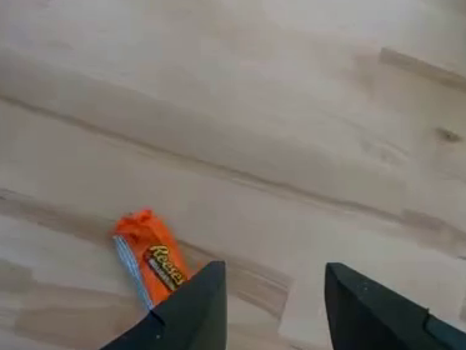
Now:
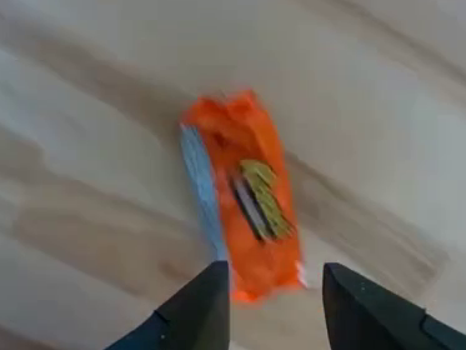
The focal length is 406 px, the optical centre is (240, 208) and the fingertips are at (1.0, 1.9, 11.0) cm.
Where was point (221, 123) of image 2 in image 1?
[134, 228]
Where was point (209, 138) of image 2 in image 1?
[128, 238]
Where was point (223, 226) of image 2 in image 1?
[146, 287]
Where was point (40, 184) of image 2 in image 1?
[30, 292]
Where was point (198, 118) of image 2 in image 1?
[121, 229]
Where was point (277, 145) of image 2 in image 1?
[168, 234]
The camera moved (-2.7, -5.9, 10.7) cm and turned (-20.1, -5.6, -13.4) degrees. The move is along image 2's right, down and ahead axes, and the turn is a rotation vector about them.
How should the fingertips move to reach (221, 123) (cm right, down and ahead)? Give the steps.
In image 1: (134, 228)
Lens distortion: small
Without the rotation = (134, 228) rotated by (20.1, 5.6, 13.4) degrees = (186, 62)
Shift in y = 62 - 123 = -61 px
Pixels from centre = 62 - 208 = -146 px
Depth = (focal length * move down - pixels from centre * move ahead) / shift = (406 * (-5.9) - (-146) * 10.7) / (-61) = (-2395.4 - (-1562.2)) / (-61) = -833.2 / (-61) = 13.7 cm
Right of the camera = (x - centre x) * depth / focal length = (221 - 240) * 13.7 / 406 = -0.6 cm
Down from the camera = (y - centre y) * depth / focal length = (123 - 208) * 13.7 / 406 = -2.9 cm
From the fingertips = (right, down, depth) - fingertips = (-0.6, -2.9, 13.7) - (1.0, 1.9, 11.0) = (-1.6, -4.8, 2.7) cm
Is that point where the fingertips would close? no
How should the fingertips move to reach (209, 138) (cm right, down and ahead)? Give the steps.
In image 1: (128, 238)
Lens distortion: small
Without the rotation = (128, 238) rotated by (20.1, 5.6, 13.4) degrees = (179, 71)
Shift in y = 71 - 138 = -67 px
Pixels from centre = 71 - 208 = -137 px
Depth = (focal length * move down - pixels from centre * move ahead) / shift = (406 * (-5.9) - (-137) * 10.7) / (-67) = (-2395.4 - (-1465.9)) / (-67) = -929.5 / (-67) = 13.9 cm
Right of the camera = (x - centre x) * depth / focal length = (209 - 240) * 13.9 / 406 = -1.1 cm
Down from the camera = (y - centre y) * depth / focal length = (138 - 208) * 13.9 / 406 = -2.4 cm
From the fingertips = (right, down, depth) - fingertips = (-1.1, -2.4, 13.9) - (1.0, 1.9, 11.0) = (-2.1, -4.3, 2.9) cm
Is that point where the fingertips would close? no
